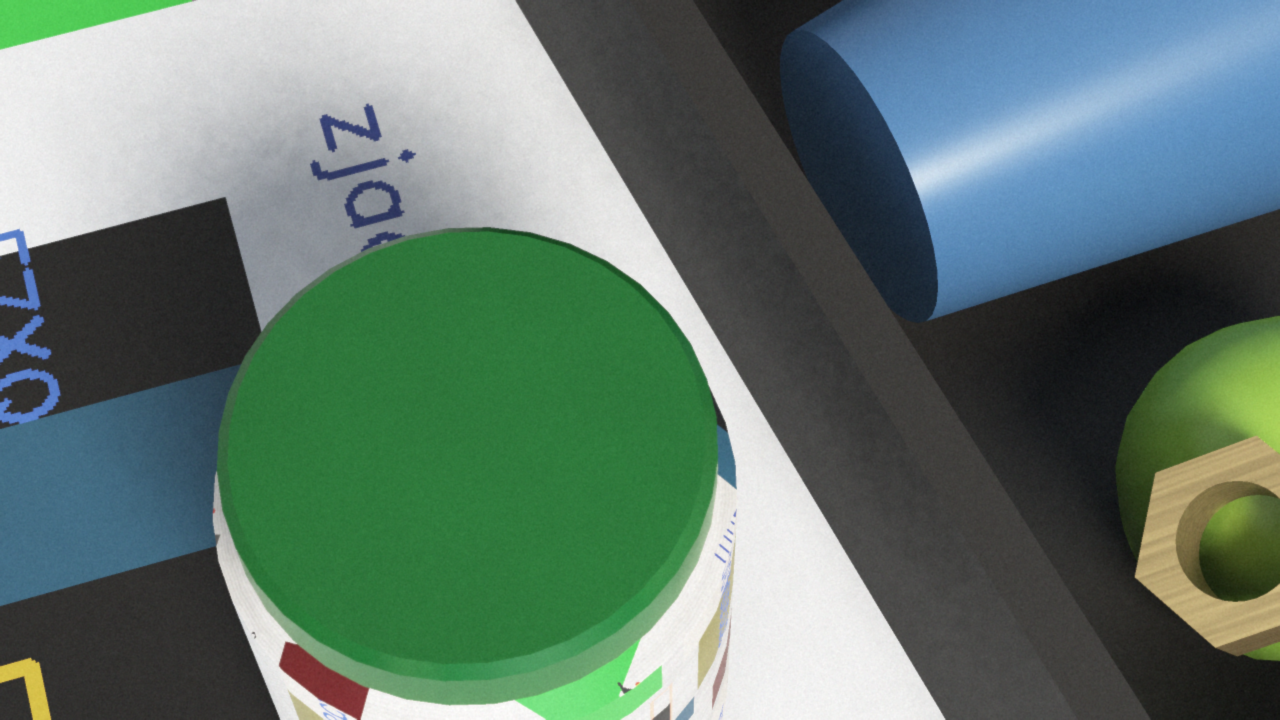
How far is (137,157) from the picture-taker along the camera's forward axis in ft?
1.86

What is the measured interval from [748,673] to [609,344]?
0.12 m

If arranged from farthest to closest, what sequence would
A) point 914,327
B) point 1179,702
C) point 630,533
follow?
point 914,327
point 1179,702
point 630,533

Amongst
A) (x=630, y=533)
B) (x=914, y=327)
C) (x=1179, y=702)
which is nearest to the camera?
(x=630, y=533)

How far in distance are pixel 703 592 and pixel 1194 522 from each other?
0.315 feet

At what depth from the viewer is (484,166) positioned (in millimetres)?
566

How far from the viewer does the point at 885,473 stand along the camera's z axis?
47.2 centimetres

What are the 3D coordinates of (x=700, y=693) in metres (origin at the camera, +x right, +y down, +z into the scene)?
(0.010, 0.058, 0.449)

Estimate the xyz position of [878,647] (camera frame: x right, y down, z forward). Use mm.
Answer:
(47, 57, 514)

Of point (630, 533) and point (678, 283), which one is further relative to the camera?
point (678, 283)

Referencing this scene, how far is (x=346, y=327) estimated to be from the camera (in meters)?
0.42

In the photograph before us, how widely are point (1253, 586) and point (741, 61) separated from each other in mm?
176

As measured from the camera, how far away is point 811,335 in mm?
478

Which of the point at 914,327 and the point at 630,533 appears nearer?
the point at 630,533

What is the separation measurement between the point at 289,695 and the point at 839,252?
12.8 centimetres

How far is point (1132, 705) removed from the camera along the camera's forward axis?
1.408 ft

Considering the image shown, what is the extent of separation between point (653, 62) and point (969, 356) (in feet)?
0.32

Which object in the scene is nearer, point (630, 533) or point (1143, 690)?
point (630, 533)

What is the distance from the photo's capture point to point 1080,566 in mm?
518

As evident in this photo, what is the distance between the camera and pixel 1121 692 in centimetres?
43.0

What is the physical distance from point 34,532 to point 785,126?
18.2 cm

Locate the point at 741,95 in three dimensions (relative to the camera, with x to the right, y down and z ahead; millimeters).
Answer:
(19, -49, 485)

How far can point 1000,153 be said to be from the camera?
0.48m
